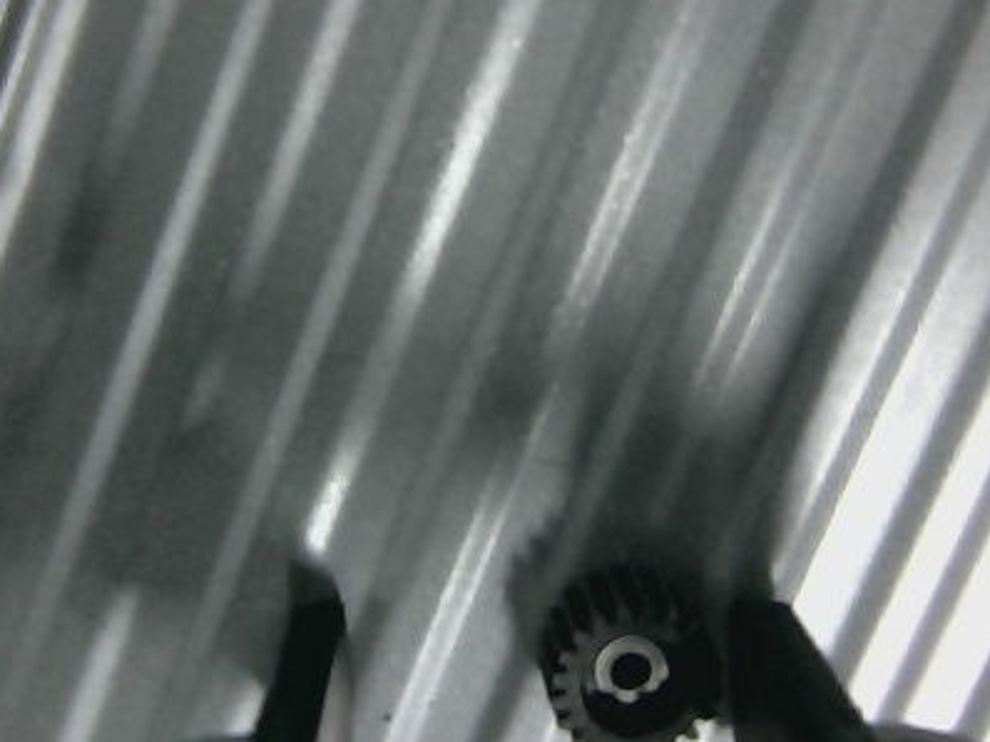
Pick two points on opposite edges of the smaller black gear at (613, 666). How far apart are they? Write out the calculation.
Actual span ≈ 2.3 cm
Edge pixels: (546, 683), (710, 642)
Span in pixels = sqrt((710 - 546)^2 + (683 - 642)^2) = 169 px
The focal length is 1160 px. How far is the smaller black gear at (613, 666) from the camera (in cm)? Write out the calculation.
Depth = focal length * actual span / span in pixels = 1160 * 2.3 / 169 = 15.8 cm
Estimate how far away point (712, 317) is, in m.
0.15
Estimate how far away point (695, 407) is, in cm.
15.0
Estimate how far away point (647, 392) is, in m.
0.15
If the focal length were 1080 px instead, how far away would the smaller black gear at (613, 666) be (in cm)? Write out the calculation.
Depth = focal length * actual span / span in pixels = 1080 * 2.3 / 169 = 14.7 cm
